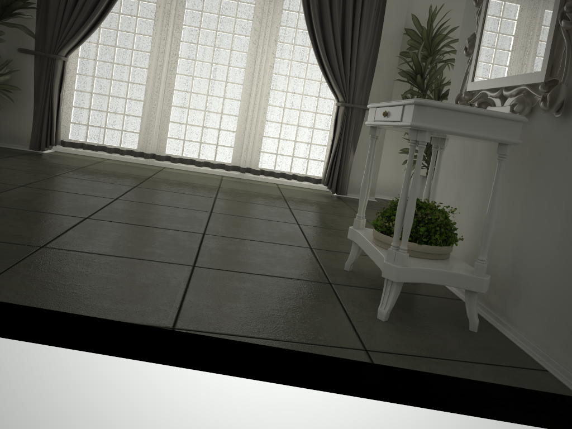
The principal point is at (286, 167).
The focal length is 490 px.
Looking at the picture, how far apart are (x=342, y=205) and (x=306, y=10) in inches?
75.0

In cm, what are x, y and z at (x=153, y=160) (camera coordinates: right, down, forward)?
(-141, -8, 522)

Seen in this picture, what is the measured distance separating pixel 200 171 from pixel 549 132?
3.96 meters

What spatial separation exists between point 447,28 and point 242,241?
368 centimetres

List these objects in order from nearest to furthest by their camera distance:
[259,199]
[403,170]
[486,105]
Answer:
[486,105] → [259,199] → [403,170]

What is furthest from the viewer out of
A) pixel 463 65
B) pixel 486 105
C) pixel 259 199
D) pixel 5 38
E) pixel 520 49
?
pixel 5 38

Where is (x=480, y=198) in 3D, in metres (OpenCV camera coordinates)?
(0.88, 0.14, 2.22)

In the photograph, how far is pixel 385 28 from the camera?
5064 mm

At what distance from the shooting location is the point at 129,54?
15.9ft

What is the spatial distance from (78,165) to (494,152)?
355 centimetres

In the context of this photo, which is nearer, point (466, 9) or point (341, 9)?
point (466, 9)

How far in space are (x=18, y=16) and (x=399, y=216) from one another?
4.24 m

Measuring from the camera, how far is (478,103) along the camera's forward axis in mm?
2217

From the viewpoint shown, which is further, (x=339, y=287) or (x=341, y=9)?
(x=341, y=9)

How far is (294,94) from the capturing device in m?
4.94

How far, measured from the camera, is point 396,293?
1789 millimetres

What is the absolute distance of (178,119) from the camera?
4.87 meters

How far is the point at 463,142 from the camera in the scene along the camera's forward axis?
8.09 feet

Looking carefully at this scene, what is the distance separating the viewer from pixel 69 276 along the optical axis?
1.73 metres

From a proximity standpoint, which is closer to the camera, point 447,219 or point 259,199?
point 447,219

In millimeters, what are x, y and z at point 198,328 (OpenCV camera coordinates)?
(-263, 482, 1476)

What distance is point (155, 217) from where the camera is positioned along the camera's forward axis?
284 centimetres

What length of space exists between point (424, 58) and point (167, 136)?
8.88 feet
